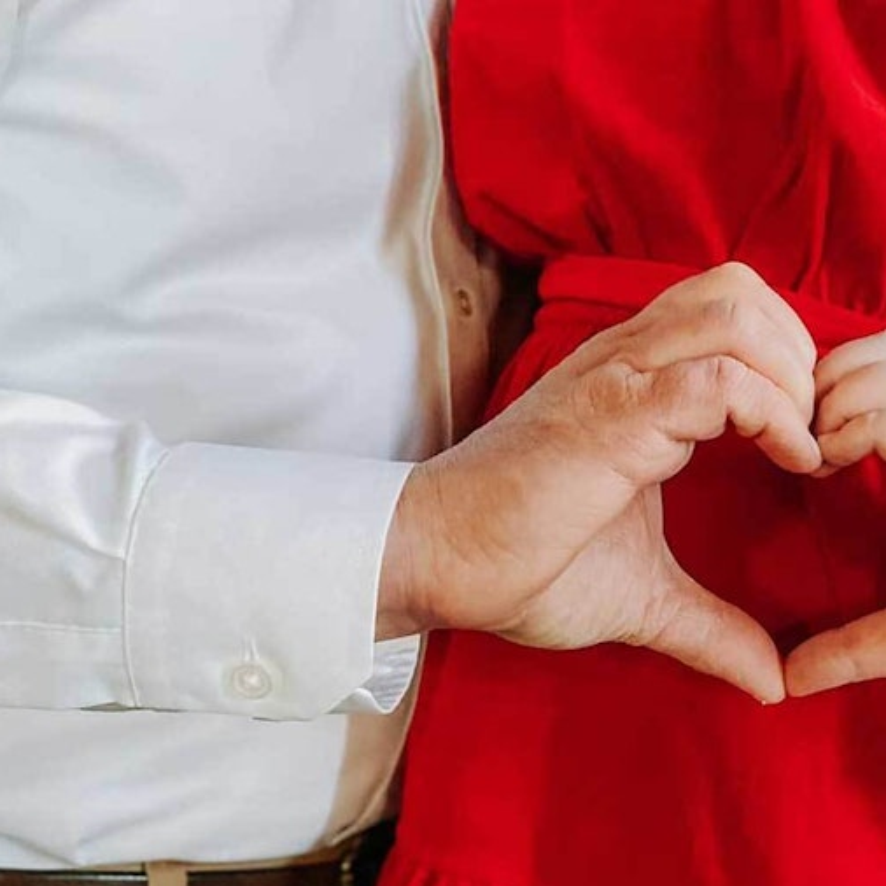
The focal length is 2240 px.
- Which one is closer to the lens, the spot at 431,333 or the spot at 597,400, in this image?
- The spot at 597,400.
- Which one is closer to the lens, the spot at 289,787 or the shirt cuff near 261,583, in this image?
- The shirt cuff near 261,583.
- What's the camera's distance to the spot at 419,606?
- 74.6 cm.
